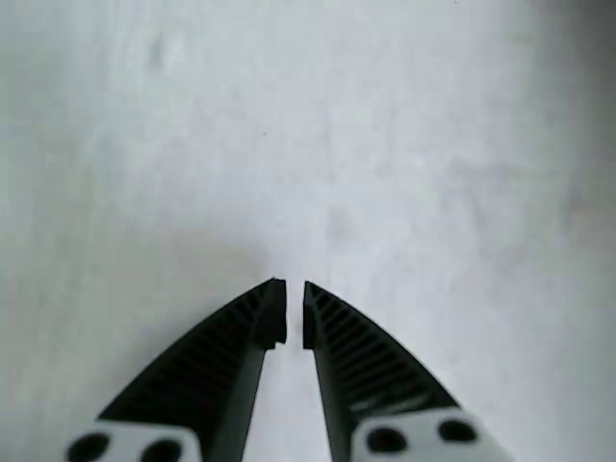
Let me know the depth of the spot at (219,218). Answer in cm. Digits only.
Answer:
18.8
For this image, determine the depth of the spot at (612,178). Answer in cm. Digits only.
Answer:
22.0
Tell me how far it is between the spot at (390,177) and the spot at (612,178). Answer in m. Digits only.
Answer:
0.116
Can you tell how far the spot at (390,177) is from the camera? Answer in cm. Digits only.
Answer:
20.4
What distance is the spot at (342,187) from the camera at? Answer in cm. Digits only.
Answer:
20.0
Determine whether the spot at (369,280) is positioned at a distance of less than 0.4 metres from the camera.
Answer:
yes
